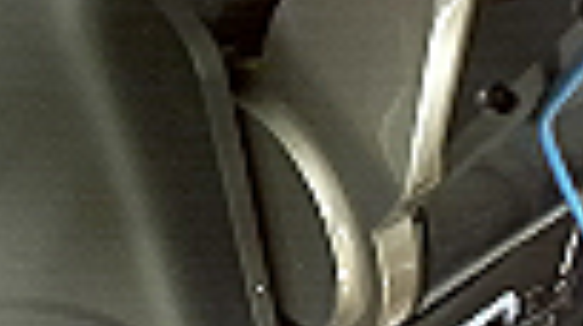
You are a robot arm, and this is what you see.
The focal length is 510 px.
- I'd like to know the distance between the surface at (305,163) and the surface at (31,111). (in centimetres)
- 10.5 cm
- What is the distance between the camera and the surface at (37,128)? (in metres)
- 0.193 m
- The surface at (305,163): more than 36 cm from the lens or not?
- No
